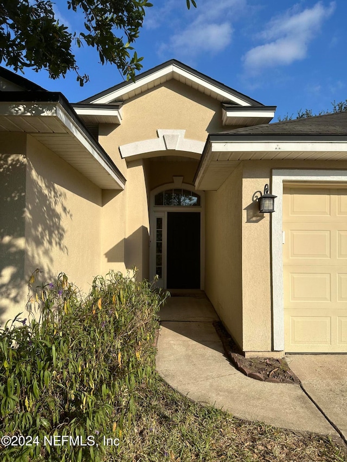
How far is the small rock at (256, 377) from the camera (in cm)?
377.9
